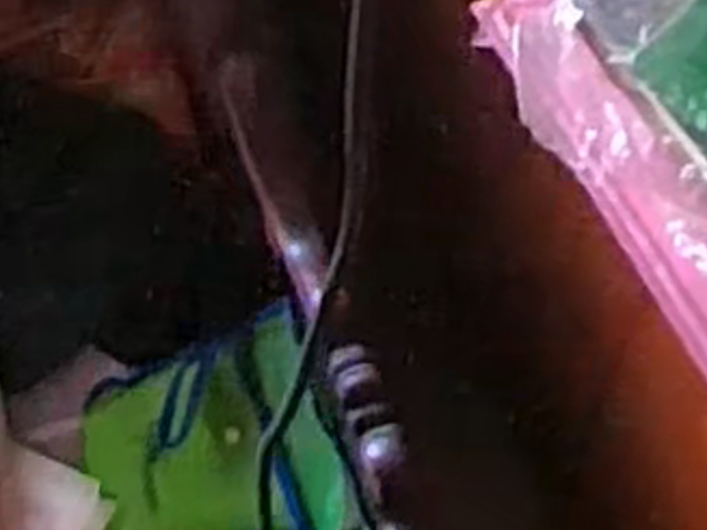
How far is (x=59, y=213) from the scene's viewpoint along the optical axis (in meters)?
1.165

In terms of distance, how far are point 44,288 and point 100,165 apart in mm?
107

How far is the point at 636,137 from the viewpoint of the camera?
0.542 metres

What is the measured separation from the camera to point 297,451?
3.252 ft

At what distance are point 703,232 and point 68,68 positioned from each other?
2.456 ft

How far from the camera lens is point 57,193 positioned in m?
1.164

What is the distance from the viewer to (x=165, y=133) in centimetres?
119.6

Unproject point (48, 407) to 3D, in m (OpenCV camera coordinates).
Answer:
(-0.232, 0.109, 1.129)

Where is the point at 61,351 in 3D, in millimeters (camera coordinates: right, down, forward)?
(-225, 67, 1145)

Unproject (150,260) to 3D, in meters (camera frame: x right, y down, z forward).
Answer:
(-0.159, -0.003, 1.169)

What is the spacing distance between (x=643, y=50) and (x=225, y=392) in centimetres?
55.2

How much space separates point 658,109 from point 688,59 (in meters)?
0.020

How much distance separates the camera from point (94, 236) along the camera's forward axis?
1165mm

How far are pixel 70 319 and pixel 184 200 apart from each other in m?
0.130

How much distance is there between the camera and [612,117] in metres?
0.545

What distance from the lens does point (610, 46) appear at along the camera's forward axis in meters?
0.546

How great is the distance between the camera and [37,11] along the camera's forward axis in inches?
45.63
